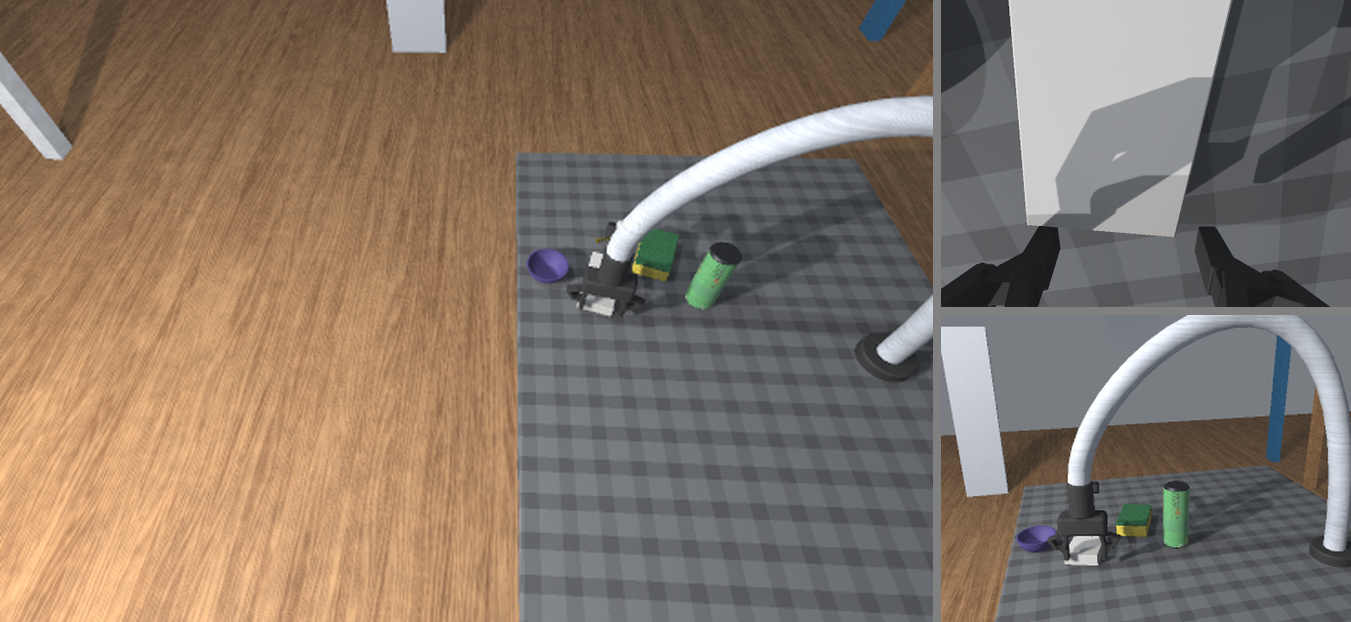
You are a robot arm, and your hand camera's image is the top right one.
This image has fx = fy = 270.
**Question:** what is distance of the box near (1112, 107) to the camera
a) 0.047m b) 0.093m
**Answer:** b) 0.093m

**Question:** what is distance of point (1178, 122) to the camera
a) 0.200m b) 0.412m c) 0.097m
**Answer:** c) 0.097m

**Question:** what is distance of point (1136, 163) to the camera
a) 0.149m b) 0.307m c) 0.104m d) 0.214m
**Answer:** c) 0.104m

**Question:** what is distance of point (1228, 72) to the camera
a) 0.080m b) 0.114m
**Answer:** b) 0.114m

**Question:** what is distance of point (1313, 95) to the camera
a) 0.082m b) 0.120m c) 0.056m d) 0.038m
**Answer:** b) 0.120m

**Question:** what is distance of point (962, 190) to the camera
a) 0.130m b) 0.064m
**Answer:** a) 0.130m

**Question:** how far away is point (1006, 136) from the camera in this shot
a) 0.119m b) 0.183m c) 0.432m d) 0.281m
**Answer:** a) 0.119m

